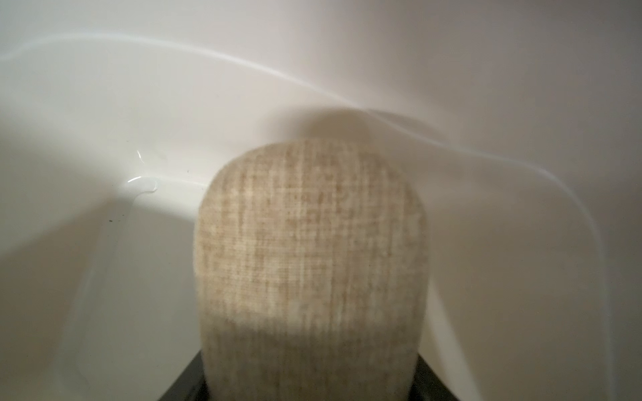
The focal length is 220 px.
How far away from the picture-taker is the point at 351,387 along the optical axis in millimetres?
58

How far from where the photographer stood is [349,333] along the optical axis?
5.8 centimetres

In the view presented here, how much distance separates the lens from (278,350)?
5.7cm

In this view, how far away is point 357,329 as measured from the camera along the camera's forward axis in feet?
0.190
